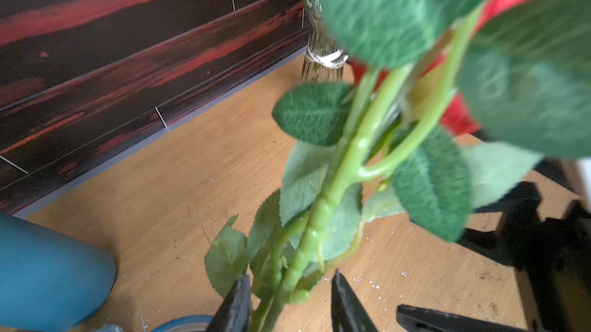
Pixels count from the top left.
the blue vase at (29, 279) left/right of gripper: left
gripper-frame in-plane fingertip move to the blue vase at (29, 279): left 0.257 m and down 0.121 m
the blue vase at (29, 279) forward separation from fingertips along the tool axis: 0.091 m
